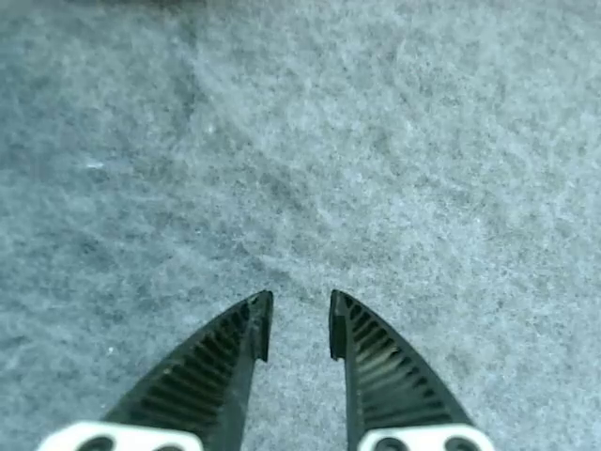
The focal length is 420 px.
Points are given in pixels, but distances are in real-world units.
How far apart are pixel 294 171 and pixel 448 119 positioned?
0.228ft

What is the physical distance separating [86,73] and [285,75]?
65 mm

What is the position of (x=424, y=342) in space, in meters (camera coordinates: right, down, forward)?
(0.041, 0.042, 0.153)

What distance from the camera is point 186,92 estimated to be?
141 millimetres

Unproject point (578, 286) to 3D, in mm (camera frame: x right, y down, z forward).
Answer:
(111, 25, 176)

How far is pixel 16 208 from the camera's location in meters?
0.12

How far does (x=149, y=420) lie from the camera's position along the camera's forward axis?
0.251 ft

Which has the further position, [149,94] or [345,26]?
[345,26]

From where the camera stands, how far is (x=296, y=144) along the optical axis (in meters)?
0.15

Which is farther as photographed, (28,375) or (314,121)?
(314,121)

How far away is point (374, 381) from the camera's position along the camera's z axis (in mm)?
87

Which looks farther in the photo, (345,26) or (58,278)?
(345,26)

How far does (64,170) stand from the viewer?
0.13 meters

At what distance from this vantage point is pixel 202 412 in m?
0.08

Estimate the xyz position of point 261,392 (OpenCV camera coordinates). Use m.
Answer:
(-0.016, 0.053, 0.134)

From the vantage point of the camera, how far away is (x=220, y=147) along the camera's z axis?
142mm

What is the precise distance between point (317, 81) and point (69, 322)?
4.48 inches

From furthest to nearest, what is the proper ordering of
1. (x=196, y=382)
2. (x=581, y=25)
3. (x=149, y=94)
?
(x=581, y=25), (x=149, y=94), (x=196, y=382)

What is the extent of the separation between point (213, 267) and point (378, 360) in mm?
64

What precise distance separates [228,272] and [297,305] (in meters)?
0.03

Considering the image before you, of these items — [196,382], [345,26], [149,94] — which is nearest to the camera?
[196,382]

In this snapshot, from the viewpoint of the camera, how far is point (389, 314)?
151 mm

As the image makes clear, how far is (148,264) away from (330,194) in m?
0.06
